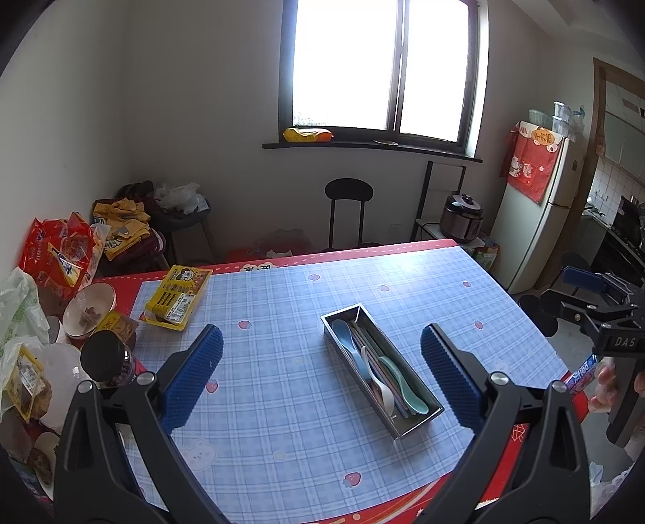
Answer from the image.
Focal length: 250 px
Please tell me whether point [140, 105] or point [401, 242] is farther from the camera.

point [401, 242]

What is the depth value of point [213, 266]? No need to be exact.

67 centimeters

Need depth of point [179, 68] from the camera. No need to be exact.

79 centimeters

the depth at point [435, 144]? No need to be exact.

154 centimeters

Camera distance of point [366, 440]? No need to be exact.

32 centimeters

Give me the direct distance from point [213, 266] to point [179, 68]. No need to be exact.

103 centimeters

